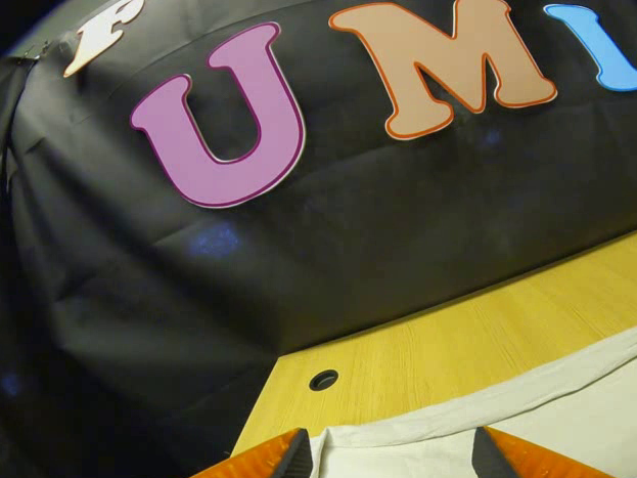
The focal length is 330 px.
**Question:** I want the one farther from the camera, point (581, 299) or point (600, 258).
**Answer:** It would be point (600, 258).

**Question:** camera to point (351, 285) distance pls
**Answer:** Roughly 0.549 meters from the viewpoint.

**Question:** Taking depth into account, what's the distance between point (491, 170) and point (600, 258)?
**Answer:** Around 0.278 meters, point to point.

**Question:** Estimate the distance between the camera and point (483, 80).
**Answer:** Maybe 0.418 meters.

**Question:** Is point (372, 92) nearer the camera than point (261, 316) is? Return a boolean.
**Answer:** True

